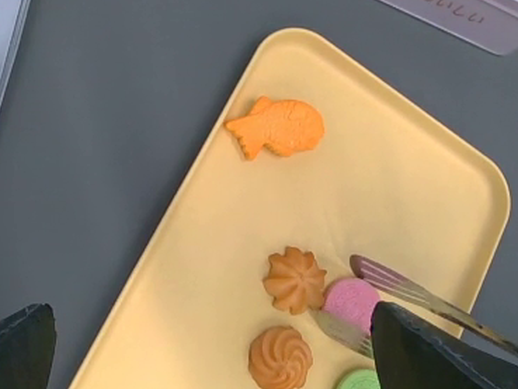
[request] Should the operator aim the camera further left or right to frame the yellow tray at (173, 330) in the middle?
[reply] left
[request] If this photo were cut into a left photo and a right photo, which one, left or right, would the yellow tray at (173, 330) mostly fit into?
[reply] left
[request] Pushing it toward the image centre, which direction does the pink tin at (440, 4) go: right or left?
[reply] left
